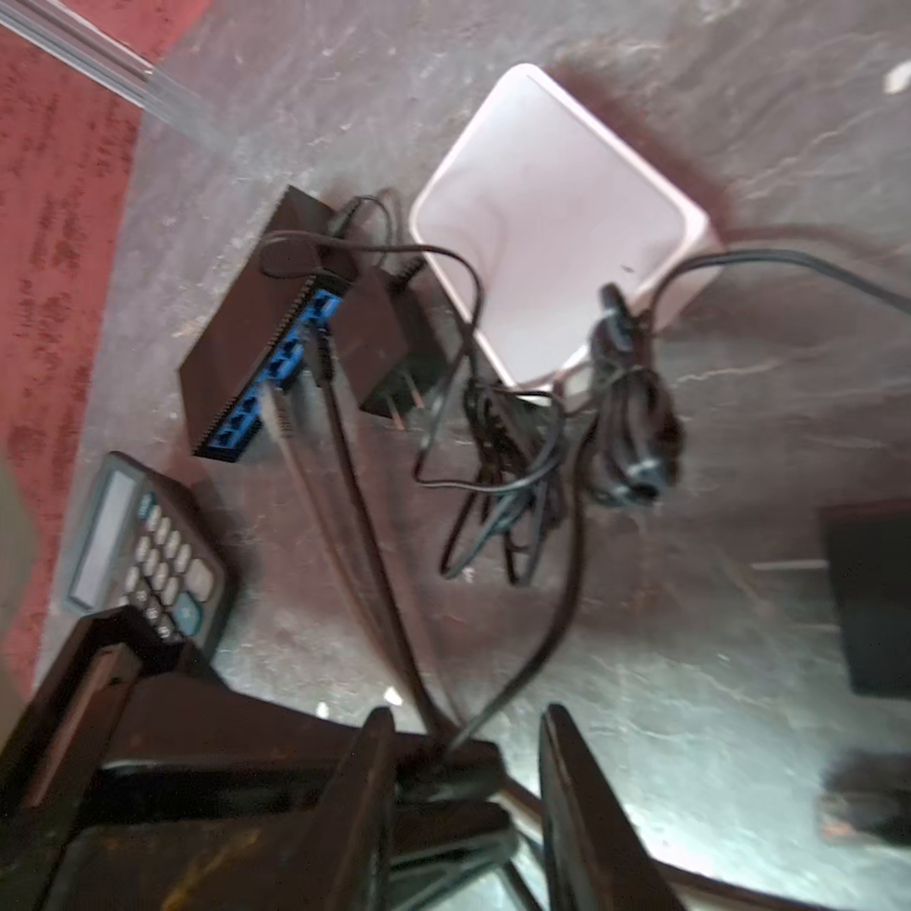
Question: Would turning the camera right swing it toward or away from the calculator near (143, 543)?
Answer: away from

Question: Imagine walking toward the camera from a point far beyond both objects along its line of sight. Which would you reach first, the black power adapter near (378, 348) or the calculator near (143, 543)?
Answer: the calculator

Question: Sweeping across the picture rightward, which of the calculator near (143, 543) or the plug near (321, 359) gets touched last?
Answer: the plug

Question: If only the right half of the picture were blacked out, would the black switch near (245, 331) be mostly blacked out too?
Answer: no

